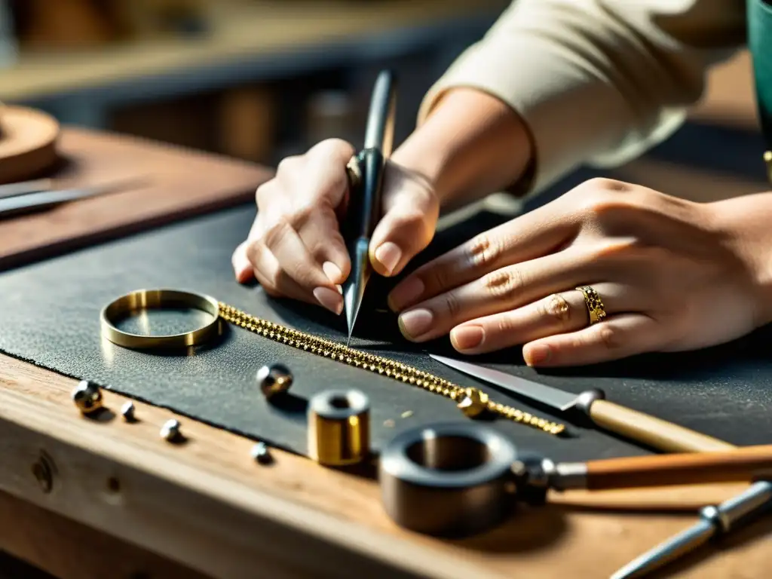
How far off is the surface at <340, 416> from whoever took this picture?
Around 57.7 cm

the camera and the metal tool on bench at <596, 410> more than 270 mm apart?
Yes

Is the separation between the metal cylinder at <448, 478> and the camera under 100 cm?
Yes

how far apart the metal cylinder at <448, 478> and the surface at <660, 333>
Around 17.5 cm

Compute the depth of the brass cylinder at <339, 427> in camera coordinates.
Around 58.0 cm

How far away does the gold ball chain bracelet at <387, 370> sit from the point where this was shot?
Around 66.2 cm

